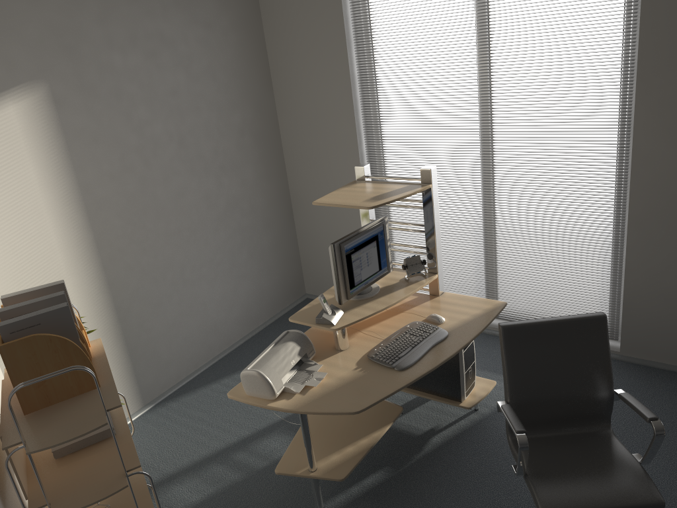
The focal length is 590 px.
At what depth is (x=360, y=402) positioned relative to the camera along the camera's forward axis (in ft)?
9.24

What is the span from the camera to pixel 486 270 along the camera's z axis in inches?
179

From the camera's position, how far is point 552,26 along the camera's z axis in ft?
12.3

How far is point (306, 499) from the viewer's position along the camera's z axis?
3.26 meters

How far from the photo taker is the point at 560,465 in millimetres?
2546

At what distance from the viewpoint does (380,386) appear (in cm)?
292

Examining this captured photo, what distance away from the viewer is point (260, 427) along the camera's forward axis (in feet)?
12.8

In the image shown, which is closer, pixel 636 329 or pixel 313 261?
pixel 636 329

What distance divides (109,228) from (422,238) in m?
2.38

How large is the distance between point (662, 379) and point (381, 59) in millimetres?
2953

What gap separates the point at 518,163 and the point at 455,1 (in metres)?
1.19

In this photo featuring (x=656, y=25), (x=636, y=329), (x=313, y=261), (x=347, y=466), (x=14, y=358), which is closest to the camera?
(x=14, y=358)

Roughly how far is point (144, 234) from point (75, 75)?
1116 mm

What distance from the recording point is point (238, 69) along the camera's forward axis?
4.63 metres

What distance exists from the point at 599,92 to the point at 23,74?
3403 millimetres

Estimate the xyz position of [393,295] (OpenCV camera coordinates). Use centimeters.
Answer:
(33, 25, 348)

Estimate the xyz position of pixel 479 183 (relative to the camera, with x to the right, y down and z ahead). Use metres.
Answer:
(1.04, -0.52, 4.30)

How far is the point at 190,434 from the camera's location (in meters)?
3.93

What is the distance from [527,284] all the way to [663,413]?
4.09ft

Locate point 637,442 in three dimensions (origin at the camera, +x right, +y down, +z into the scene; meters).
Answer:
(1.71, 1.08, 3.35)

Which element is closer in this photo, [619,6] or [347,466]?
[347,466]

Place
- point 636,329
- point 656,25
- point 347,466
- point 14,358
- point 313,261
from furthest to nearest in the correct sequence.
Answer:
1. point 313,261
2. point 636,329
3. point 656,25
4. point 347,466
5. point 14,358
